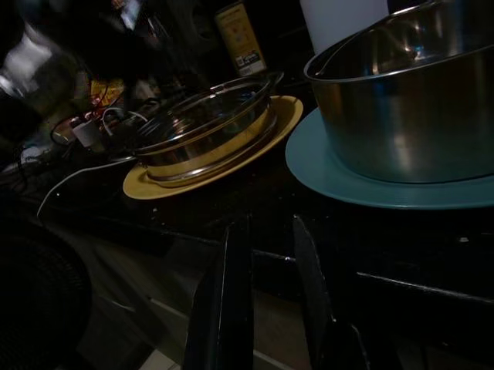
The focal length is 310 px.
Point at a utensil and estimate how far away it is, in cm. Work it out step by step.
Pixel: (208, 132)
Opposite edges: (146, 166), (270, 99)
Size in pixels = sqrt((270 - 146)^2 + (166 - 99)^2) = 141 px
Real size: about 13.5 cm
Depth = focal length * real size / size in pixels = 310 * 13.5 / 141 = 29.7 cm
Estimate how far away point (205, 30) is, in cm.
63.6
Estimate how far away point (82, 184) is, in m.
0.46
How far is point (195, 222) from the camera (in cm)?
24.4
